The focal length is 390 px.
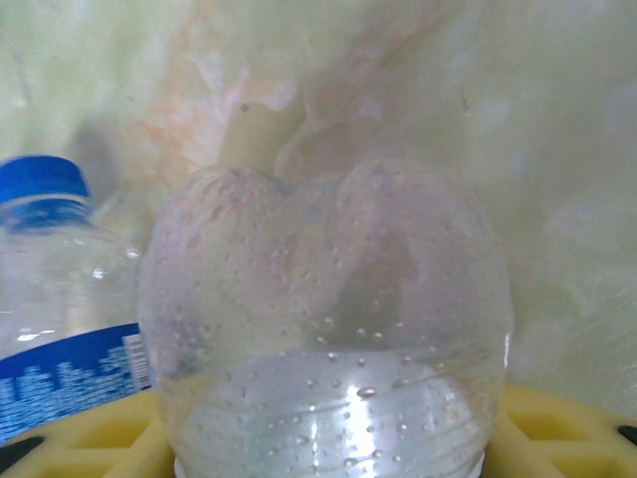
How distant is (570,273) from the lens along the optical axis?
0.098m

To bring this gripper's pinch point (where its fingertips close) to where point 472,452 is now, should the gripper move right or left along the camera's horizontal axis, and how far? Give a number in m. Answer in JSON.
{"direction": "right", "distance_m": 0.022}

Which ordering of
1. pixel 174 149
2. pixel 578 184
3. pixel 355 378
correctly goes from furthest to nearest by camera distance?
1. pixel 174 149
2. pixel 578 184
3. pixel 355 378

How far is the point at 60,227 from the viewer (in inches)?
5.47

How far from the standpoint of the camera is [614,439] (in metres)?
0.059

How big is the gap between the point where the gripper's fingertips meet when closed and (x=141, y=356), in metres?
0.067

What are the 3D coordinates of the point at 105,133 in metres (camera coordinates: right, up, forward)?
(-0.095, 0.046, 0.168)

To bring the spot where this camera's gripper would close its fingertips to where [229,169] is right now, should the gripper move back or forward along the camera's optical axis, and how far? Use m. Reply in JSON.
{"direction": "forward", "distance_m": 0.042}

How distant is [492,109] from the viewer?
10.6 cm

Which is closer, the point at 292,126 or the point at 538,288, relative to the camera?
the point at 538,288

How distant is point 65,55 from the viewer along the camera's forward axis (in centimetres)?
17.8

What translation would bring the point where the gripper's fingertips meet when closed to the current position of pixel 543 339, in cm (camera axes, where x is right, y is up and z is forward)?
(5.7, 1.0, 0.8)

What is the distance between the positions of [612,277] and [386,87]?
3.13 inches

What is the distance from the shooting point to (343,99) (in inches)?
4.85

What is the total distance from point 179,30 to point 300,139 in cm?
7.1

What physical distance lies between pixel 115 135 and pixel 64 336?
9.0 centimetres

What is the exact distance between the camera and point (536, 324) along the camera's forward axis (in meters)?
0.101

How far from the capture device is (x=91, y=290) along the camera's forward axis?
12.8cm

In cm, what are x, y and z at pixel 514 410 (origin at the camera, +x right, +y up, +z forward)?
(3.5, -3.1, 7.0)

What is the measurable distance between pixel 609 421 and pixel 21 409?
0.137 meters

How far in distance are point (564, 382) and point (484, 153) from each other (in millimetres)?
64

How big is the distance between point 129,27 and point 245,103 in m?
0.070

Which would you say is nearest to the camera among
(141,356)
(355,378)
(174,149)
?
(355,378)

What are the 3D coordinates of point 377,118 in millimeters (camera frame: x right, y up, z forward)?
(17, 37, 119)

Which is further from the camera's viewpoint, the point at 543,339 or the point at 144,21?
the point at 144,21

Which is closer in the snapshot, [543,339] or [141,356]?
[543,339]

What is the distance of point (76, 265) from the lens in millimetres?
132
